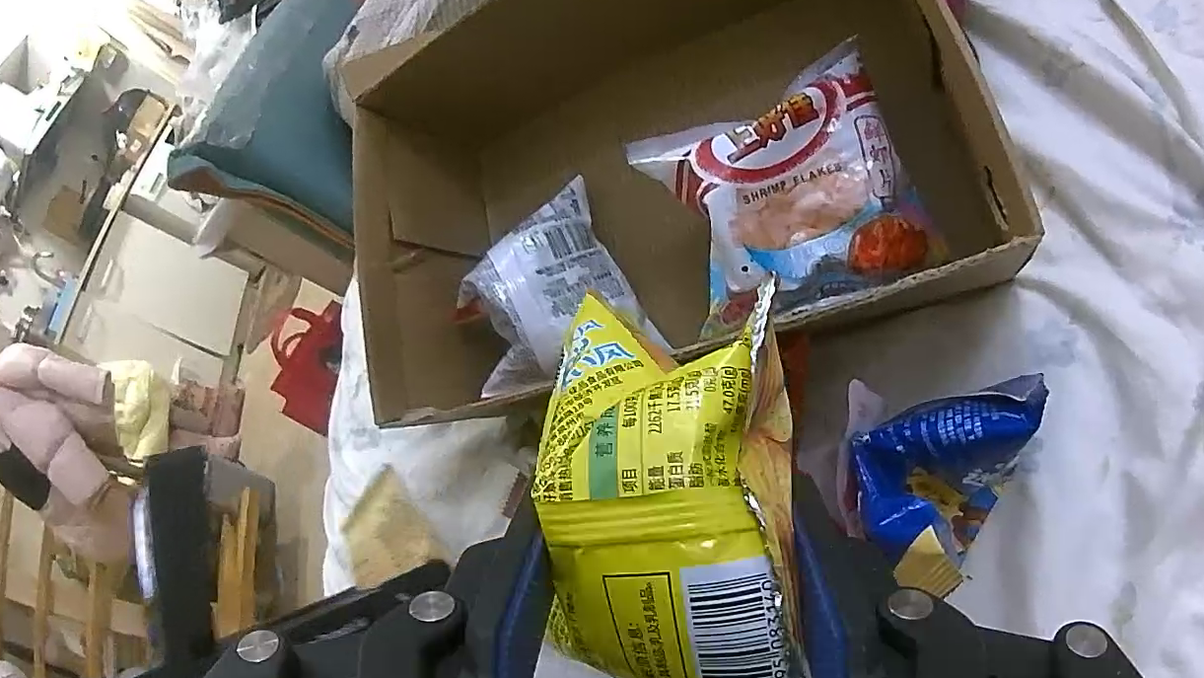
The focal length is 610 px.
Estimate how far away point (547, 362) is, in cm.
28.1
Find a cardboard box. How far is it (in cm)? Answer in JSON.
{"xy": [681, 16], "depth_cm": 28.7}
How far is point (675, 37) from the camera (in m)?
0.305
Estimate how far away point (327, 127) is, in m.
0.632
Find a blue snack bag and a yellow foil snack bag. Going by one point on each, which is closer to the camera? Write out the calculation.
Blue snack bag: at (928, 475), depth ~ 17.5 cm
Yellow foil snack bag: at (665, 471), depth ~ 9.9 cm
Comparison: 9.9 < 17.5
Closer to the camera: yellow foil snack bag
